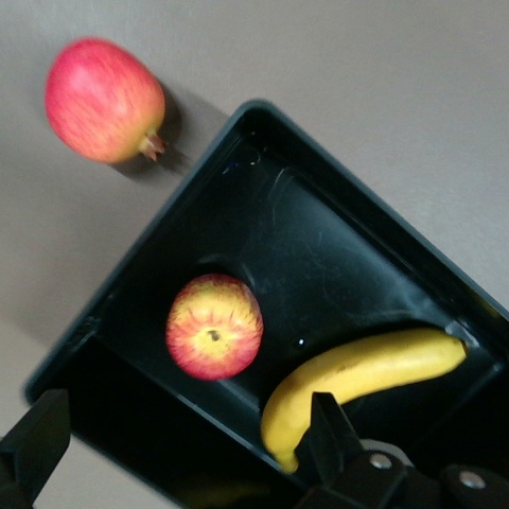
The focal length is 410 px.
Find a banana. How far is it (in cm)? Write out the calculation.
Pixel: (371, 365)
Endpoints: (263, 440), (436, 328)
Apparent span = √((436 − 263)² + (440 − 328)²) = 206 px
Physical span ≈ 17.1 cm
Distance from the camera = focal length × physical span ÷ apparent span = 410 × 17.1 ÷ 206 = 34.0 cm
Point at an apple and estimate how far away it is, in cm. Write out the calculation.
Pixel: (215, 323)
Endpoints: (214, 274), (214, 380)
Apparent span = 380 − 274 = 106 px
Physical span ≈ 7.7 cm
Distance from the camera = focal length × physical span ÷ apparent span = 410 × 7.7 ÷ 106 = 29.8 cm
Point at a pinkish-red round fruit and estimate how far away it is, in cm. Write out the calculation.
Pixel: (104, 101)
Endpoints: (104, 39), (104, 161)
Apparent span = 161 − 39 = 122 px
Physical span ≈ 7.3 cm
Distance from the camera = focal length × physical span ÷ apparent span = 410 × 7.3 ÷ 122 = 24.5 cm
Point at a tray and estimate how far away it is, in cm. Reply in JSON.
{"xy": [267, 212], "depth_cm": 32.8}
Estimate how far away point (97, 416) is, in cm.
30.0
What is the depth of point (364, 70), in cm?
29.9
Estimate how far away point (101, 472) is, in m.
0.408
